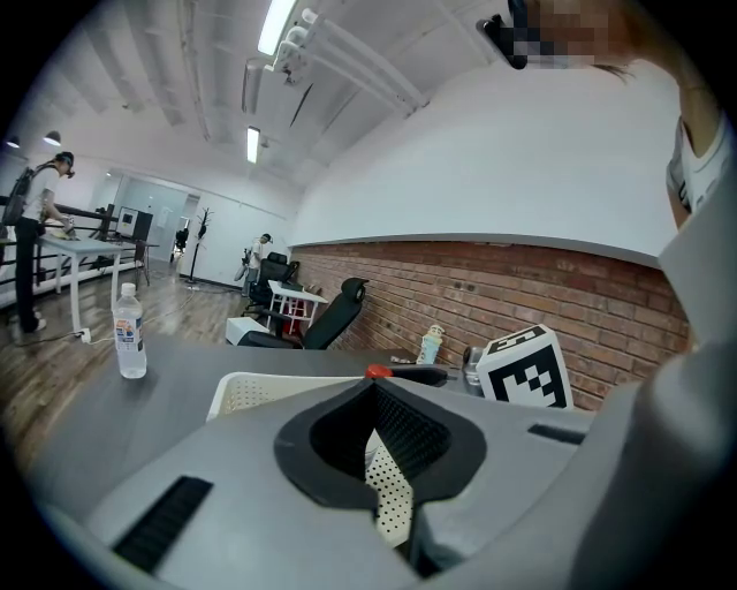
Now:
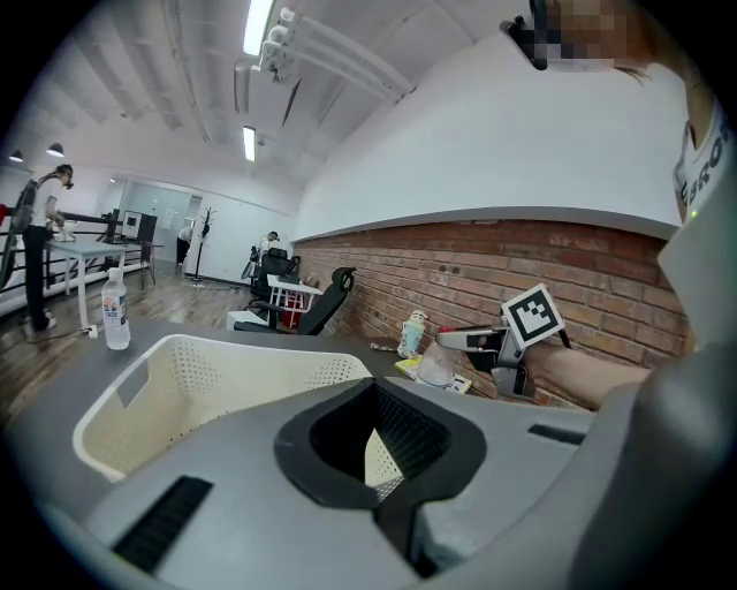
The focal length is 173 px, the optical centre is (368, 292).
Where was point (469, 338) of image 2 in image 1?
moved
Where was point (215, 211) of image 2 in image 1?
[213, 212]
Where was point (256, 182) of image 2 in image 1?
[254, 184]
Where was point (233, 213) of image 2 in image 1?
[230, 215]
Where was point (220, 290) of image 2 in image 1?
[216, 294]
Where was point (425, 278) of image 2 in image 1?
[440, 293]
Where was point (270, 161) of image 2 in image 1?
[270, 164]
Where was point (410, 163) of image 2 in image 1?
[426, 180]
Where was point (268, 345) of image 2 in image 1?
[299, 363]
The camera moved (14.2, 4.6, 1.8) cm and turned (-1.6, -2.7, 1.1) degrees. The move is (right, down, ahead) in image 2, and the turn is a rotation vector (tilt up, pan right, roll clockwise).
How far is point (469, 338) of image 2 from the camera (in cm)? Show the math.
Match in image 1: it moved, so can't triangulate
Depth by eye ≈ 24.2 cm
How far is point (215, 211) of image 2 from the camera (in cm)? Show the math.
Match in image 1: (213, 212)
Lens distortion: too large to triangulate
Depth by eye ≈ 323.1 cm
